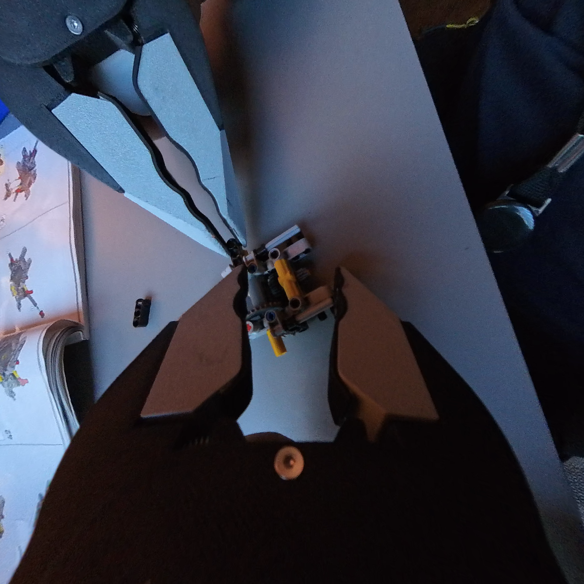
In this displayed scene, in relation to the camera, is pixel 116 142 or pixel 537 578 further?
pixel 116 142

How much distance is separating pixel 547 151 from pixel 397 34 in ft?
0.380

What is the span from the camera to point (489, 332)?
0.126m

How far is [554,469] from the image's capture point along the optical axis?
0.112 m

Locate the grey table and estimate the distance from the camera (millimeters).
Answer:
[363, 158], 156 millimeters

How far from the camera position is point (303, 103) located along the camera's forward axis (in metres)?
0.174

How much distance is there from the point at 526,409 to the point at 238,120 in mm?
256

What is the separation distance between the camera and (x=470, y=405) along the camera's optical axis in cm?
6.4

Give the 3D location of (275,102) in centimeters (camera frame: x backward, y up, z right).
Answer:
(-18.1, 14.1, -1.2)

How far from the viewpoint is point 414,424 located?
6.0cm

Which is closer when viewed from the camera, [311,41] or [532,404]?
[532,404]

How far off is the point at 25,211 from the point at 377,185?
1.197 feet

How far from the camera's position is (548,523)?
111 millimetres

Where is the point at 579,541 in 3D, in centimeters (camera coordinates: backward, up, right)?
(-10.7, -10.9, 12.6)

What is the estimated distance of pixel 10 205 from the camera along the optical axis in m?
0.281

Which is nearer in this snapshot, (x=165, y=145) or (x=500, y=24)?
(x=500, y=24)

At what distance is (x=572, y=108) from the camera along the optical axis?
0.374 ft

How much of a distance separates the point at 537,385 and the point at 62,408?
1.203 feet
